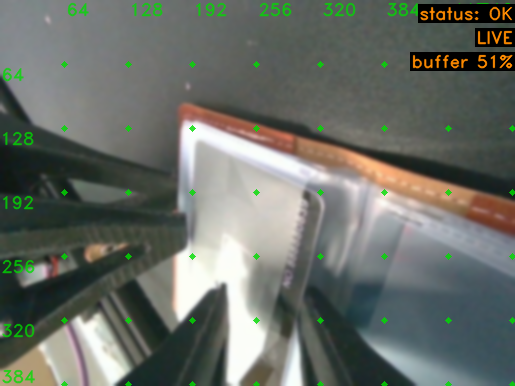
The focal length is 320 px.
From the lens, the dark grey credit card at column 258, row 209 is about 90 millimeters away.
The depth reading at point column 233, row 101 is 104 millimeters.
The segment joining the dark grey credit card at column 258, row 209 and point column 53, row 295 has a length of 80 millimeters.
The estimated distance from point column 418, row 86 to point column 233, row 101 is 57 millimeters.
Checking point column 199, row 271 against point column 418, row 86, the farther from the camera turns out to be point column 199, row 271.
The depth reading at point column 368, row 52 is 71 millimeters.
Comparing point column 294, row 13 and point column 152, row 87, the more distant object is point column 152, row 87.
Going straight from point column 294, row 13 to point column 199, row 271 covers 93 millimeters.
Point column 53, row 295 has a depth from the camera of 109 millimeters.
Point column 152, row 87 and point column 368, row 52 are 97 millimeters apart.
